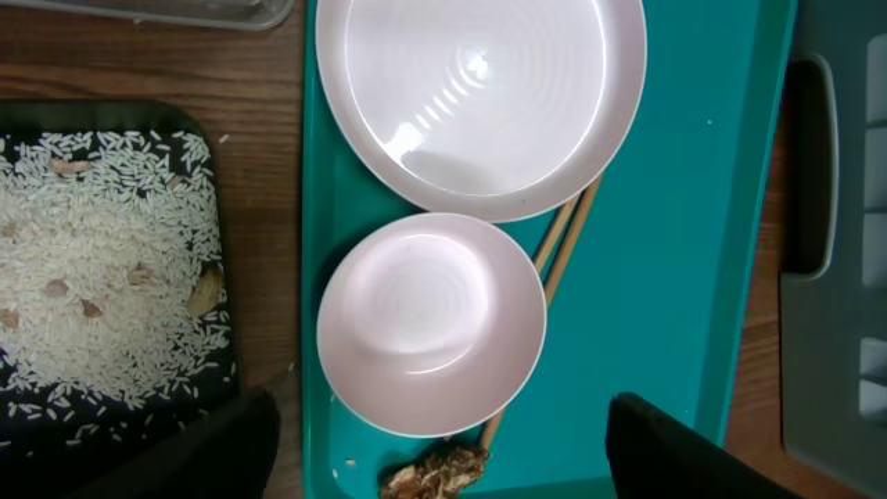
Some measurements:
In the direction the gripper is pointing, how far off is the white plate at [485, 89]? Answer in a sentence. Along the tool axis, the white plate at [485, 89] sits beyond the tool tip by 20 cm.
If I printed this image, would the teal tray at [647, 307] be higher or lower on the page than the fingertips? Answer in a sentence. In the image, the teal tray at [647, 307] appears higher than the fingertips.
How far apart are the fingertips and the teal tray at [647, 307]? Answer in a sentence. The gap from the gripper tips to the teal tray at [647, 307] is around 26 cm.
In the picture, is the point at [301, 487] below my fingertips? Yes.
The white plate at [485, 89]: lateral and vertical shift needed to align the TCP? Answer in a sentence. Before approaching the white plate at [485, 89], the arm must first move 2 cm to the right and 4 cm up.
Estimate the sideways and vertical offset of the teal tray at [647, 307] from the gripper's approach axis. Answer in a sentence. To line the gripper up with the teal tray at [647, 307] in its own frame, it should move 14 cm to the right and 10 cm down.
